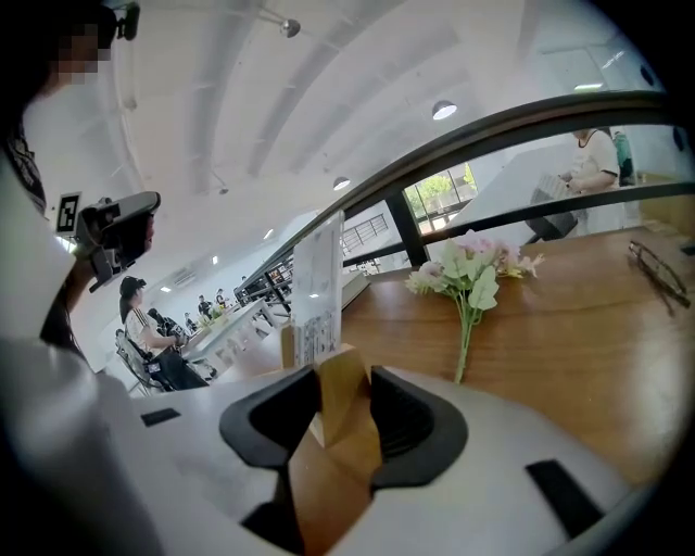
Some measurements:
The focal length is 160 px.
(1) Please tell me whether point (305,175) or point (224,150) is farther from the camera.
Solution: Point (305,175), I'd say.
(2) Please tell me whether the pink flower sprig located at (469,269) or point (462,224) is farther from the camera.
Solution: Point (462,224), I'd say.
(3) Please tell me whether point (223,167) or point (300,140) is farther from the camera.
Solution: Point (300,140), I'd say.
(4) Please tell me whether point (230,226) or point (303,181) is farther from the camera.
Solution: Point (303,181), I'd say.
